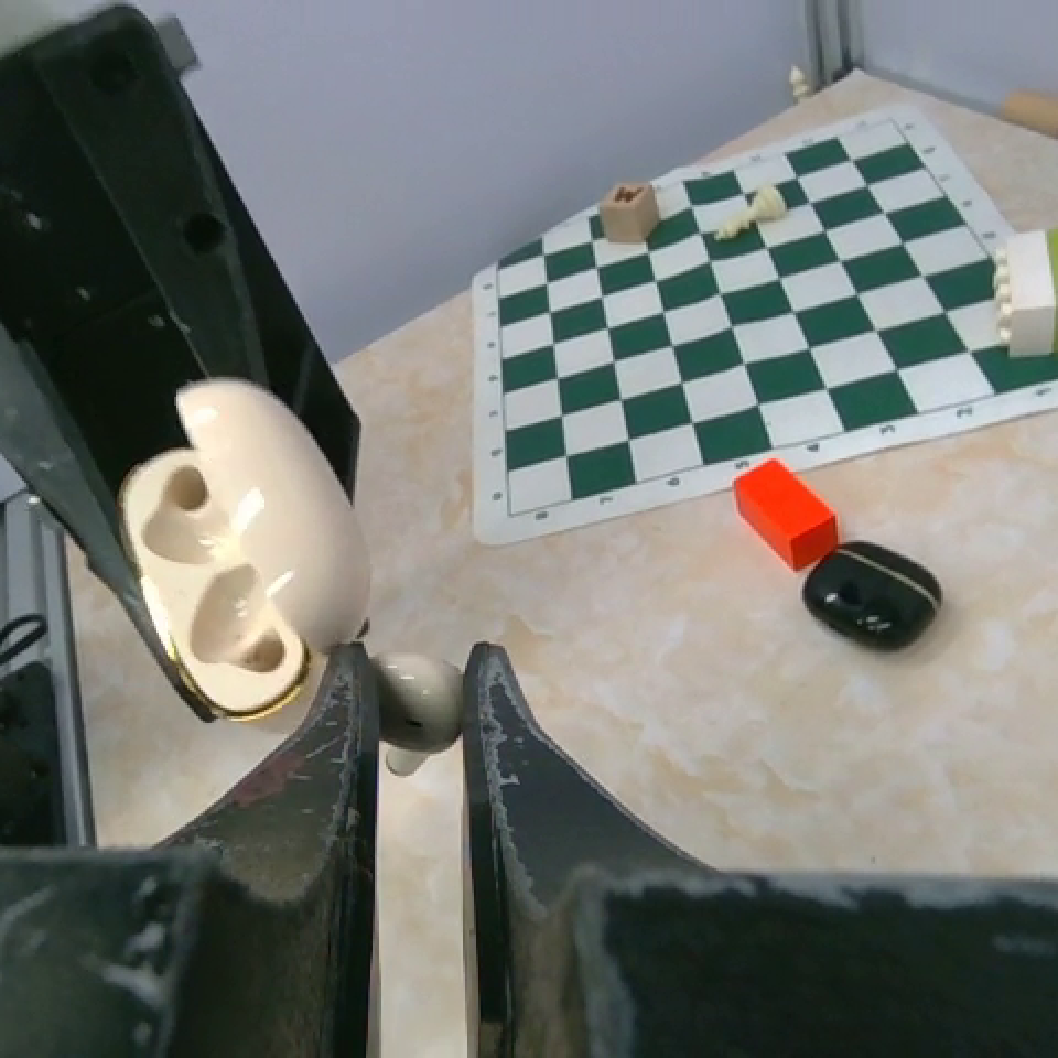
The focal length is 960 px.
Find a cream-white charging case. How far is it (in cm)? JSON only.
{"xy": [247, 545], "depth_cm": 14.4}
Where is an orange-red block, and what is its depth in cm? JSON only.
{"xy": [785, 512], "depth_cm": 44.8}
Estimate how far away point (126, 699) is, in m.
0.562
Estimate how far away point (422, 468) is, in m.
0.603
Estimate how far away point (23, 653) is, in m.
0.617
